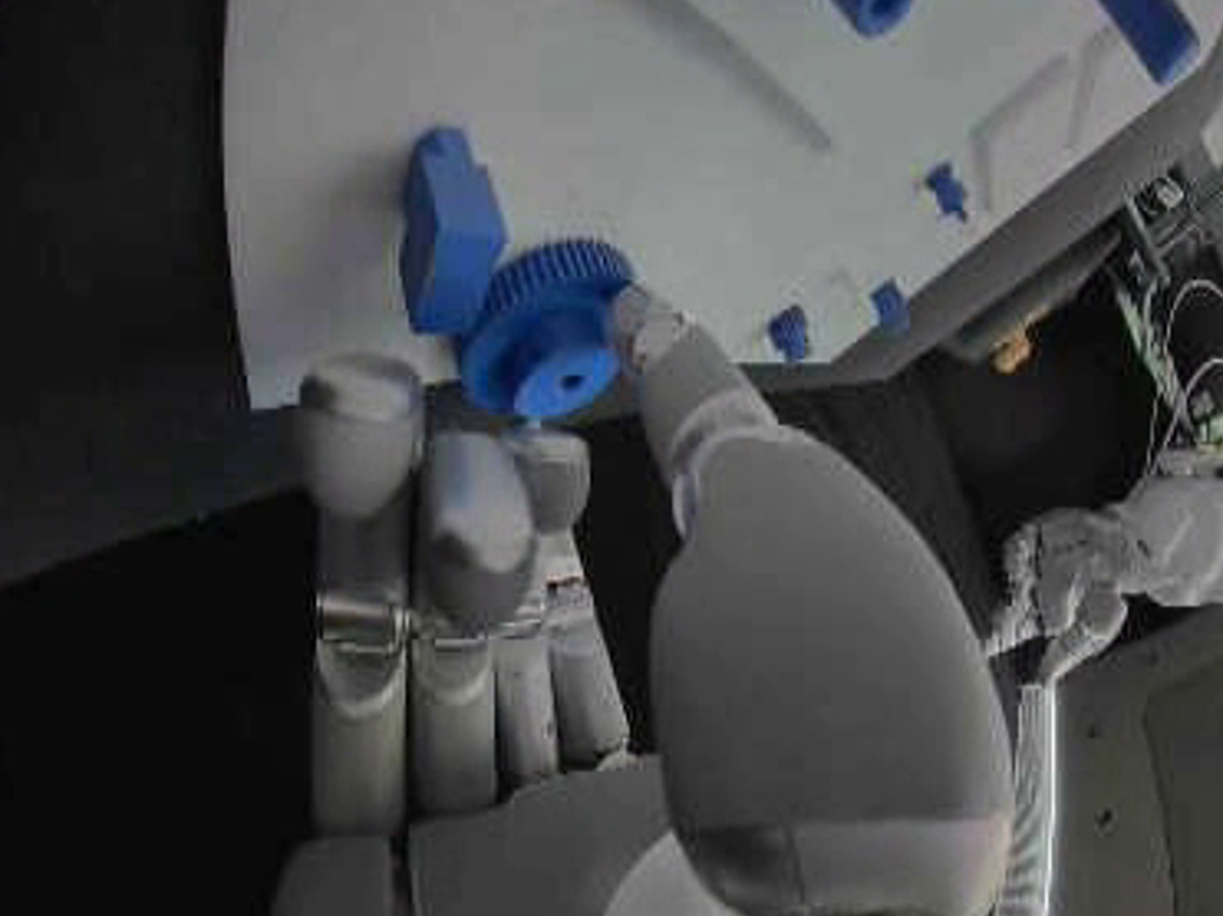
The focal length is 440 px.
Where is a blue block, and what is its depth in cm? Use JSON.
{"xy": [456, 235], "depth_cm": 6.3}
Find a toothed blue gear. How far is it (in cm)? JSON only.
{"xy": [538, 344], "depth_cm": 11.9}
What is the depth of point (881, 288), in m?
0.247
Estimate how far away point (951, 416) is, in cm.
222.6
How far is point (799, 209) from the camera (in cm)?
14.2
